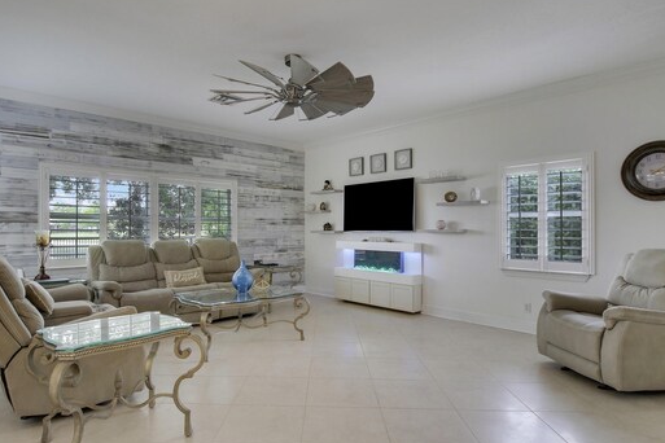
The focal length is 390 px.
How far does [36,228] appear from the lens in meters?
4.63

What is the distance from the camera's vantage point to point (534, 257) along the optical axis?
489cm

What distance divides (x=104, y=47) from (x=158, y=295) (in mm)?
2742

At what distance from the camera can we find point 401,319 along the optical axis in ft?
18.0

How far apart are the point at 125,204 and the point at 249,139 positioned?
2402 millimetres

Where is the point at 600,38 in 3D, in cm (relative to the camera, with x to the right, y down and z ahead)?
(230, -157, 365)

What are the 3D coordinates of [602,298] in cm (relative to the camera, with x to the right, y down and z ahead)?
(251, 73, 386)

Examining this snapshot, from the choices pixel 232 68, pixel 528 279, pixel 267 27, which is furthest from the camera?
pixel 528 279

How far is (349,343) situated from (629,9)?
3.72m

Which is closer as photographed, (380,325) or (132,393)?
(132,393)

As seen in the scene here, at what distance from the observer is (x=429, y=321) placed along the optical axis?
17.7ft

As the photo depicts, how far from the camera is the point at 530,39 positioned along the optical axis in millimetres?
3627

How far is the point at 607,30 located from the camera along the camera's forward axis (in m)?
3.52

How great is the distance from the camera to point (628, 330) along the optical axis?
120 inches

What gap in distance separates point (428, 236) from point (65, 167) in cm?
505

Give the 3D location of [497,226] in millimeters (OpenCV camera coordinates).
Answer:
(2077, 68, 5196)

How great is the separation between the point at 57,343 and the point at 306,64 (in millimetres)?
2468

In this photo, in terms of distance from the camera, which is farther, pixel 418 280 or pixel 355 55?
pixel 418 280

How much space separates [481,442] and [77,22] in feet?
13.8

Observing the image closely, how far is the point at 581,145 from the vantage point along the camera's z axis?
462 centimetres

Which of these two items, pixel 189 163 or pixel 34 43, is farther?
pixel 189 163

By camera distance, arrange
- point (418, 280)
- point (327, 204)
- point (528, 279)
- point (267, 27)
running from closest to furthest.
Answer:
point (267, 27)
point (528, 279)
point (418, 280)
point (327, 204)

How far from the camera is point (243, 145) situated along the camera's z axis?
6.83 meters
